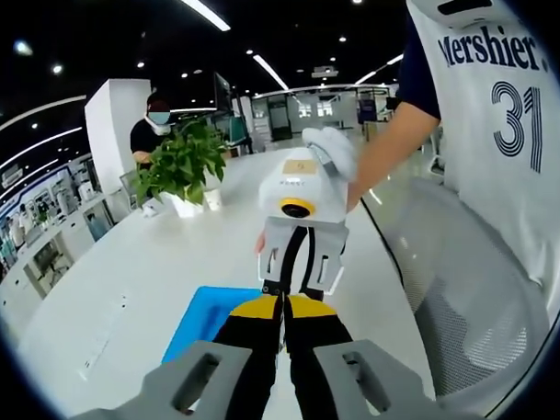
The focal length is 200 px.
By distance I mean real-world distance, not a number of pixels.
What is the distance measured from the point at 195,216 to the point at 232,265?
36.6 centimetres

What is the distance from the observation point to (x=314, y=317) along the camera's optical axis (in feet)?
0.266

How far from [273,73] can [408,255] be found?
5259mm

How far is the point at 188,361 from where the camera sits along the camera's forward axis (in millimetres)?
42

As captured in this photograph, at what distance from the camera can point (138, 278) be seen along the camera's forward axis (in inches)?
15.45

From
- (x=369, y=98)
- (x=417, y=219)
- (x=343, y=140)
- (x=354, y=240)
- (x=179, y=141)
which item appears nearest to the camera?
(x=343, y=140)

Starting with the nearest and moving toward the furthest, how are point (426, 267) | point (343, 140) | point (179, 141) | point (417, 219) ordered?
1. point (343, 140)
2. point (426, 267)
3. point (417, 219)
4. point (179, 141)

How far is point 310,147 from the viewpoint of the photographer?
0.154m

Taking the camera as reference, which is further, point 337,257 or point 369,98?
point 369,98

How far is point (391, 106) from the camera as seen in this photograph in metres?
3.721

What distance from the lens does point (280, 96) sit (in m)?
4.893

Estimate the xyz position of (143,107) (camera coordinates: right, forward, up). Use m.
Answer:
(-2.351, 2.385, 1.757)

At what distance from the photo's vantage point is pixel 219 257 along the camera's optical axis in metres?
0.447

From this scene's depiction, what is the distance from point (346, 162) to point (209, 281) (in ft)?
1.195

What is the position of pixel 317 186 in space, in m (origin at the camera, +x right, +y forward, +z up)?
(0.026, 0.133, 0.017)

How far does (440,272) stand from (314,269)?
264mm

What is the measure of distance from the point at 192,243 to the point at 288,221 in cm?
43.3

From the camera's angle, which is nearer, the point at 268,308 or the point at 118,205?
the point at 268,308

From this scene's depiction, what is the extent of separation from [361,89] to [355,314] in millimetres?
6148

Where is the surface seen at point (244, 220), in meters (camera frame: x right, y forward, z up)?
(-0.113, 0.605, -0.032)

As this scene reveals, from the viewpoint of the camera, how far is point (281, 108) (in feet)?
16.686

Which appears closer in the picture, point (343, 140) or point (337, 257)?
point (343, 140)

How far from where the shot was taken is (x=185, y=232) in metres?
0.594
